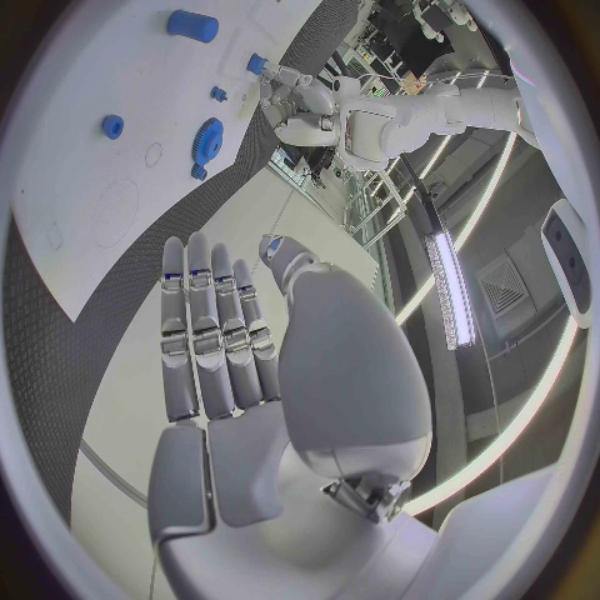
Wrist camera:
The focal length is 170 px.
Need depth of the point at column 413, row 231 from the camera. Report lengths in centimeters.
It's 217.4 cm away.
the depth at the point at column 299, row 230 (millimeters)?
Somewhere near 1066 mm.
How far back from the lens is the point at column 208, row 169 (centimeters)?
It's roughly 25.8 cm from the lens.
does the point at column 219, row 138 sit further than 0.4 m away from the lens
Nope.
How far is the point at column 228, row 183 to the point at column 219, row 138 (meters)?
~0.234 m
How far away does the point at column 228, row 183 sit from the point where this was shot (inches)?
Somewhere near 16.0 in.
